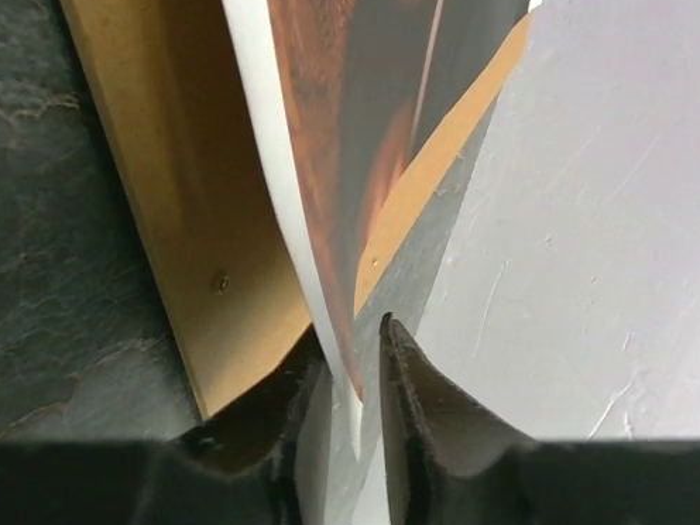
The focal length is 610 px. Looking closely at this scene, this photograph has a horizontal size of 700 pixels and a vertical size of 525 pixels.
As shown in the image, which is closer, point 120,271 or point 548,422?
point 120,271

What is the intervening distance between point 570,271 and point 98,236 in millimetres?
367

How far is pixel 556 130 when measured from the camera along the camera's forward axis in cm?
40.7

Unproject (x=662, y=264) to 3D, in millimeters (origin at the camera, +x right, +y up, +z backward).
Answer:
(204, -1, -391)

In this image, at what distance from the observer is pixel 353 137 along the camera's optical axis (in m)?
0.165

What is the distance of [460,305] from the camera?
0.435 metres

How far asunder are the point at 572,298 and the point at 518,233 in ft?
0.187

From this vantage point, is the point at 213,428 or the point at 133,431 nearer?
the point at 213,428

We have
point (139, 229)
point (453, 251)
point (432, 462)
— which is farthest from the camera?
point (453, 251)

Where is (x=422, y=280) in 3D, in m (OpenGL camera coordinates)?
(0.043, -0.010, -0.362)

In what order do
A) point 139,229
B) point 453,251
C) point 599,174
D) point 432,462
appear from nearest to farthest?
1. point 432,462
2. point 139,229
3. point 599,174
4. point 453,251

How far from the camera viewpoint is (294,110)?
0.417 ft

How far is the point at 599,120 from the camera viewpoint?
0.398m

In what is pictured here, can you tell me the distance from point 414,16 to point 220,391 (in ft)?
0.395

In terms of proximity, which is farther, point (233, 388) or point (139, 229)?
point (233, 388)

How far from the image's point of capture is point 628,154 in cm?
39.4

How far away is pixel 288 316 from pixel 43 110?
103 mm

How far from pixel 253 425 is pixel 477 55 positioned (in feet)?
0.753

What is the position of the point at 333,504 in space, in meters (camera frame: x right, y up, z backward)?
(-0.009, -0.142, -0.357)

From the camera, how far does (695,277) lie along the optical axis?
38.6 cm

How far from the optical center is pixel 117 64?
8.5cm

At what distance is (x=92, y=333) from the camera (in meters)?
0.104

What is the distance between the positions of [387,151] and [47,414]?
13.1 centimetres
